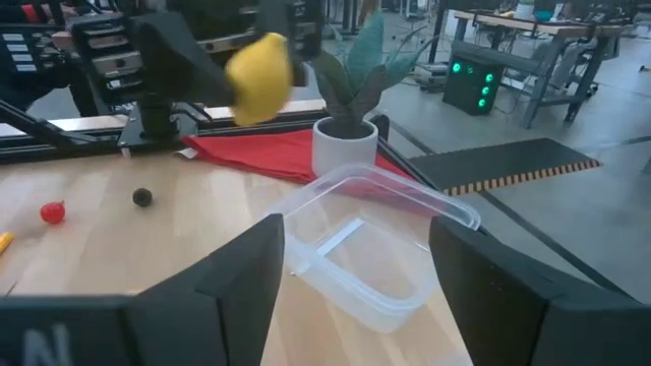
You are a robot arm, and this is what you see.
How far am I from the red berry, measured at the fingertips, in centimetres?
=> 44.5
